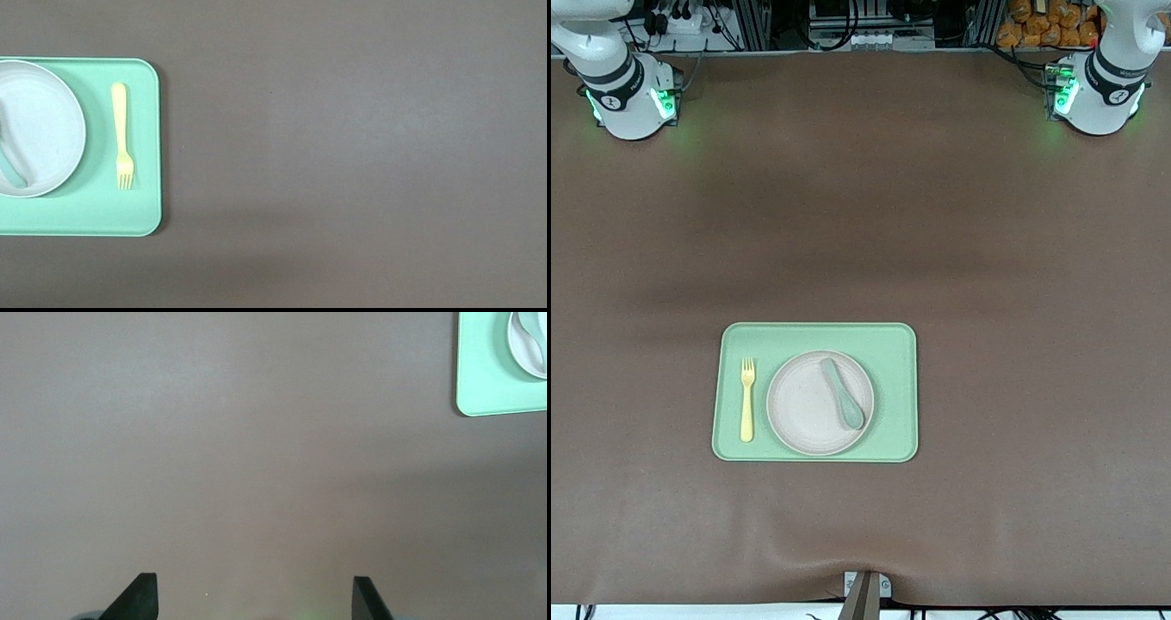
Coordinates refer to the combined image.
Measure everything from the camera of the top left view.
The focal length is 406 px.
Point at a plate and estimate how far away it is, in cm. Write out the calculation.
Location: (47, 125)
Opposite edges: (38, 65), (38, 195)
Span in the image = 195 - 65 = 130 px
Real span ~ 19.4 cm
Distance = focal length * real span / span in the image = 406 * 19.4 / 130 = 60.6 cm
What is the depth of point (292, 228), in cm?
62.0
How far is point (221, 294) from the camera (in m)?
0.628
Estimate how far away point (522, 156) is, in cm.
61.2
